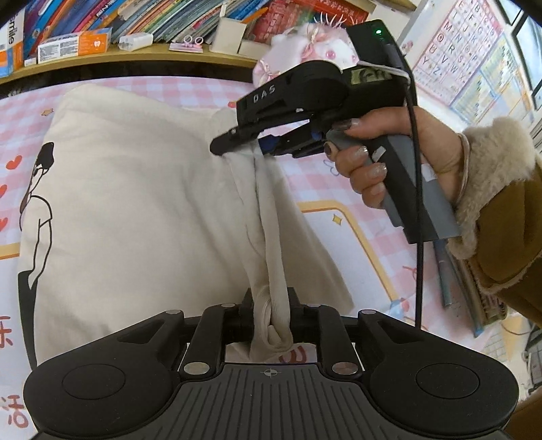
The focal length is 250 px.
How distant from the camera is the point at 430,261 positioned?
0.317m

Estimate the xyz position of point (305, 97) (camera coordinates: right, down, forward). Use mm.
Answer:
(22, -88, 147)

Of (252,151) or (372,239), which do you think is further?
(372,239)

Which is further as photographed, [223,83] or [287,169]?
[223,83]

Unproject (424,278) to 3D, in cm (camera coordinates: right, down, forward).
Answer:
(20.5, 6.2, 29.3)

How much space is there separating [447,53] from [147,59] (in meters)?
1.182

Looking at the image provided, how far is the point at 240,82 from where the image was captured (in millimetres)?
449

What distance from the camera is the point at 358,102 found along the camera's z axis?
15.3 centimetres

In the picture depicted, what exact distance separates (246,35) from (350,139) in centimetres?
40.2

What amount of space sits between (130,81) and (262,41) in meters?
0.272

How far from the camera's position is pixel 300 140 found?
0.698ft

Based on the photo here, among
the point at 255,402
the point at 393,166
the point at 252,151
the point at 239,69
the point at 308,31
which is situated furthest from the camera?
the point at 239,69

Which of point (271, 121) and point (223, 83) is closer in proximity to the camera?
point (271, 121)

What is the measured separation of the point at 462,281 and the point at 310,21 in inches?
22.25

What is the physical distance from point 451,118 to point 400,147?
4.439ft

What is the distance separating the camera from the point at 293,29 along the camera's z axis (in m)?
0.375

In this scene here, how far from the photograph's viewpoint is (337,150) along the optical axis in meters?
0.184

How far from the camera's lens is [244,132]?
7.36 inches

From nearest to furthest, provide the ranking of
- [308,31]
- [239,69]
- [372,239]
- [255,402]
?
[255,402] → [372,239] → [308,31] → [239,69]

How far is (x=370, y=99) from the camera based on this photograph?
15.1cm

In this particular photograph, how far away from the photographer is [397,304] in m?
0.251

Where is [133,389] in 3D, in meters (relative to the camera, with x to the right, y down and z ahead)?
(-0.035, 0.040, 0.047)

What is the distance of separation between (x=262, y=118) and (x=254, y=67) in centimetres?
29.6
